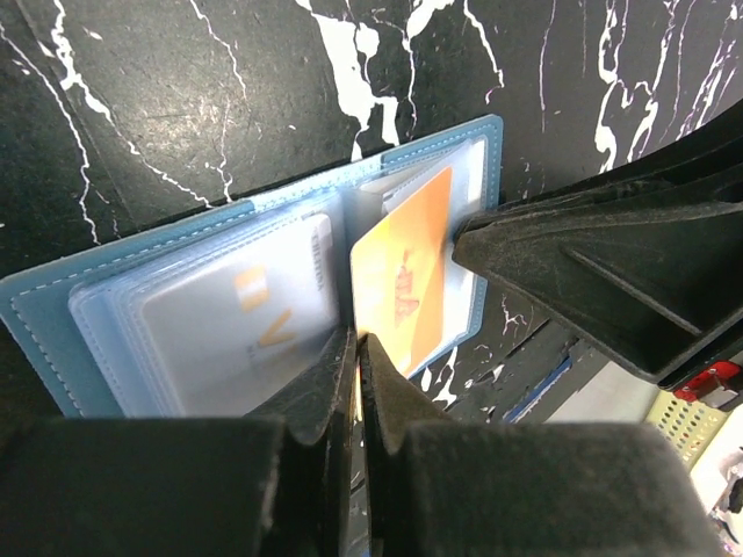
**Distance the end effector must still advance to draw level with the card located at (398, 258)?**
18 mm

**Is the pointing axis of your fingers within 38 mm of the card located at (398, 258)?
(A) Yes
(B) No**
A

